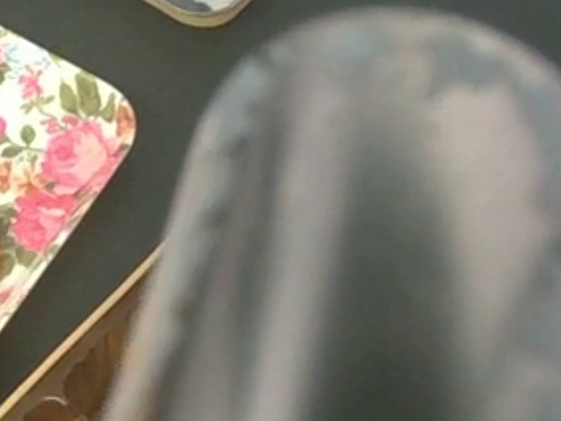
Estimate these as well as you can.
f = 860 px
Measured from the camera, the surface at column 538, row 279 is 34.8 cm away.
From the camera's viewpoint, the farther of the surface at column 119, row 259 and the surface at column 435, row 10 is the surface at column 435, row 10.
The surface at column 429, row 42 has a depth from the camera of 40.3 cm.
